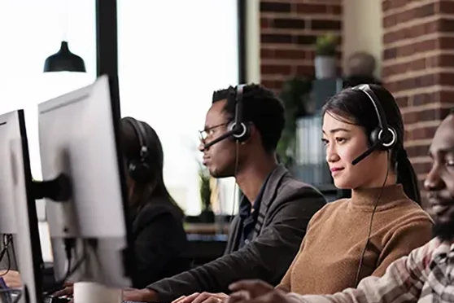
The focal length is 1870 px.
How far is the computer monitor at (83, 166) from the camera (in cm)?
340.0
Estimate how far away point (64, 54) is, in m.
8.394
